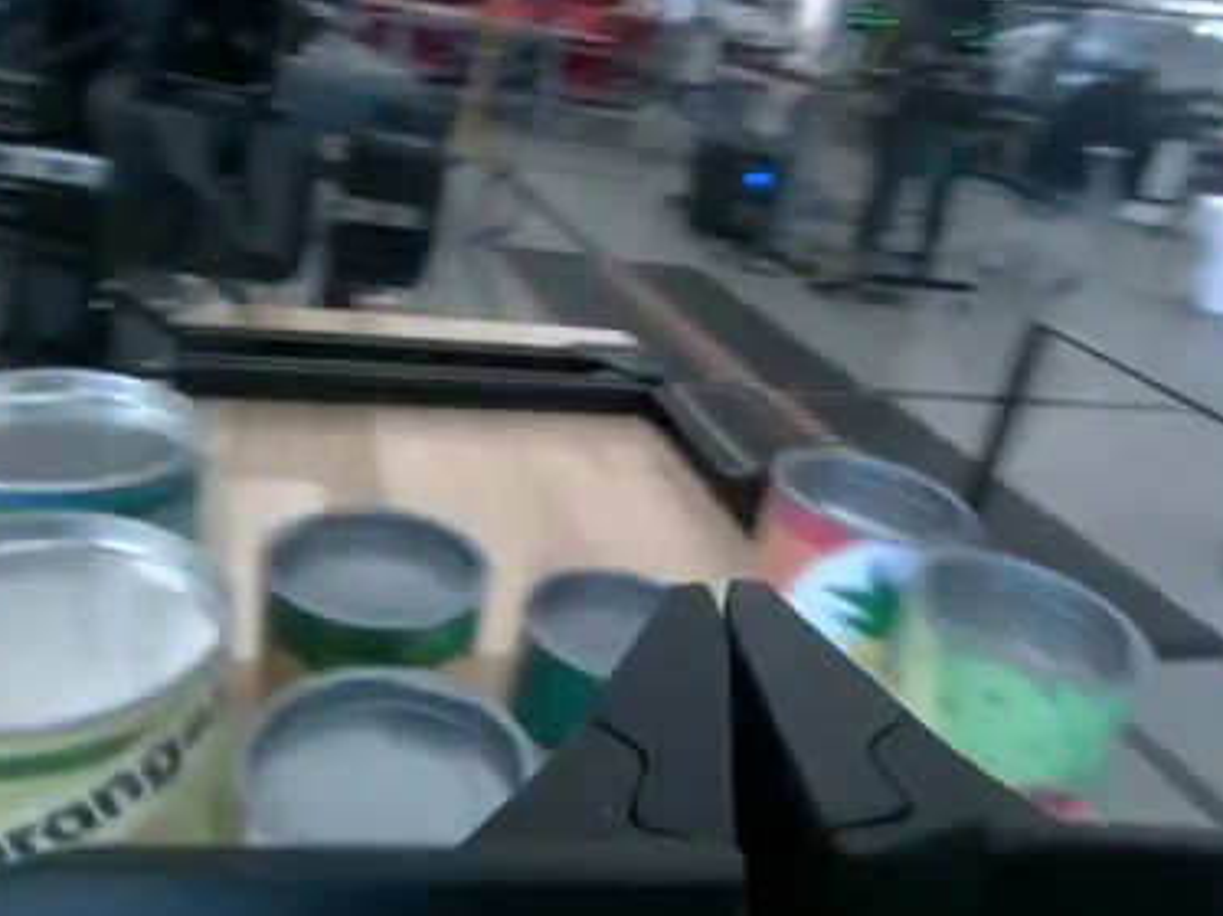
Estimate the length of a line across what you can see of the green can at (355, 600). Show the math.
True size ≈ 6.0 cm
Opposite edges: (266, 600), (482, 600)
Apparent size = 482 − 266 = 216 px
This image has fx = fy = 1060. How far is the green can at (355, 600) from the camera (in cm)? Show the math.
Distance from the camera = focal length × true size ÷ apparent size = 1060 × 6.0 ÷ 216 = 29.4 cm
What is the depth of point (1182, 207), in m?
4.34
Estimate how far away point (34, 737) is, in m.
0.17
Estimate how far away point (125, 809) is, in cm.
18.7
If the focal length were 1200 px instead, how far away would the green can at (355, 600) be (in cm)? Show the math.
Distance from the camera = focal length × true size ÷ apparent size = 1200 × 6.0 ÷ 216 = 33.3 cm
